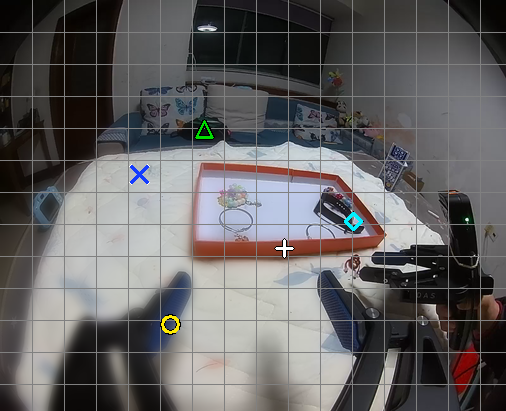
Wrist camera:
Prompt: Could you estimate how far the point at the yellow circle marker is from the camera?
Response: 0.08 metres.

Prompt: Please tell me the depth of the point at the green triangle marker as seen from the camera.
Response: 1.37 metres.

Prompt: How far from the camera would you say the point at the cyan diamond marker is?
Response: 0.33 metres.

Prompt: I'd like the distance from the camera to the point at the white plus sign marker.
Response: 0.23 metres.

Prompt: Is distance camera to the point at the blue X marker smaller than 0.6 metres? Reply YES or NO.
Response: YES.

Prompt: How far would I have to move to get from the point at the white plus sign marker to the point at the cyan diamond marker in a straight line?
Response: 0.18 metres.

